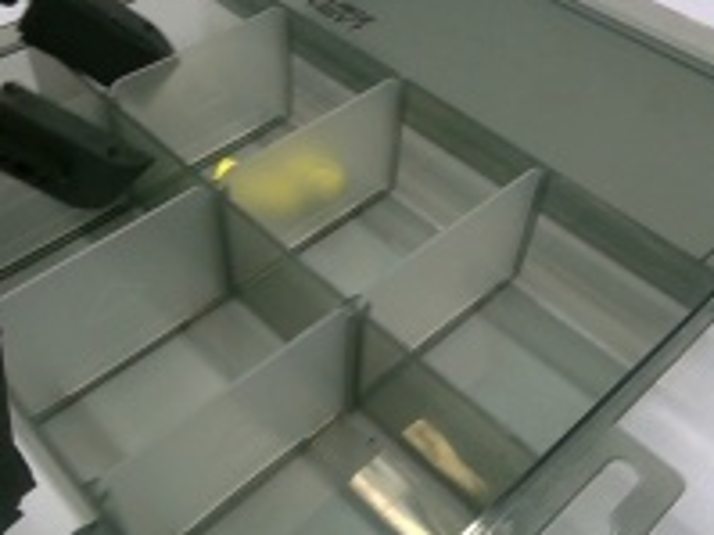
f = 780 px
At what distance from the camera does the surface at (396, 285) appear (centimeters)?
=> 17.2 cm
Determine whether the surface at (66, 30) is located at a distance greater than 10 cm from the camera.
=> yes
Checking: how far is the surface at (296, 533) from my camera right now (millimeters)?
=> 170 mm
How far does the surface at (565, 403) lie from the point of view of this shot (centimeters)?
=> 19.6 cm
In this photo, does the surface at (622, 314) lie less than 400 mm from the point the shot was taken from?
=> yes
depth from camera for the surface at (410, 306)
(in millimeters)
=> 185 mm
